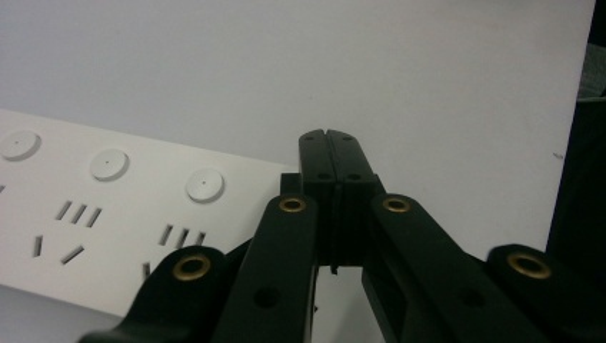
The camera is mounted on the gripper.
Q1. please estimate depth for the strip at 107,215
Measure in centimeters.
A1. 11.5 cm

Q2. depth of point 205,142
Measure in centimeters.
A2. 16.9 cm

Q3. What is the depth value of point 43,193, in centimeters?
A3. 11.9 cm

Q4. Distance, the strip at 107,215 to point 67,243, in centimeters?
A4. 1.5 cm

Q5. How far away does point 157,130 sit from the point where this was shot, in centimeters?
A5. 17.3 cm

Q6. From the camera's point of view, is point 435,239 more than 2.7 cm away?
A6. yes

